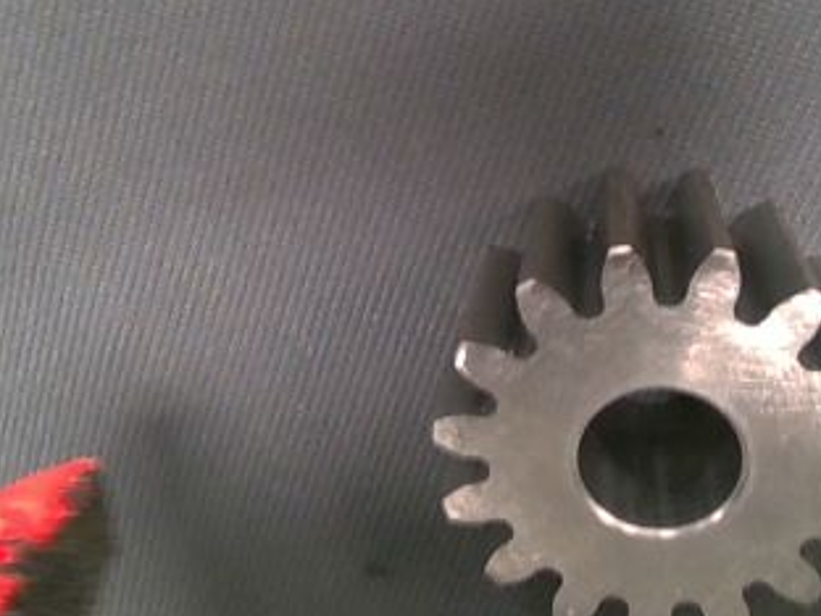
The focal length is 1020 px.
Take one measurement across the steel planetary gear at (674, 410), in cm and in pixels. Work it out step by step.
True size ≈ 3.7 cm
Edge pixels: (621, 600), (728, 225)
Size in the image = √((728 - 621)² + (600 - 225)²) = 390 px
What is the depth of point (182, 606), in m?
0.132
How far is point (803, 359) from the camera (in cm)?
8.6
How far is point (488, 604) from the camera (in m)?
0.126
